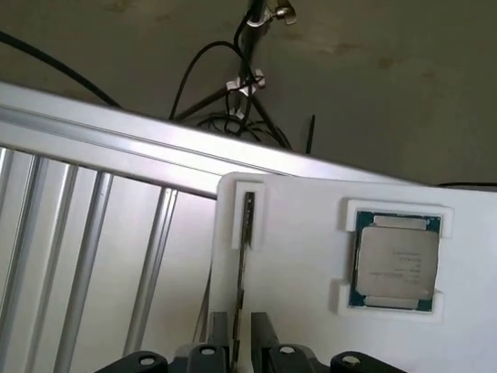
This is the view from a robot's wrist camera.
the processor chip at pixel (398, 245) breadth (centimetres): 4.3
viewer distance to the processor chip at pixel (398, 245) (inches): 7.5
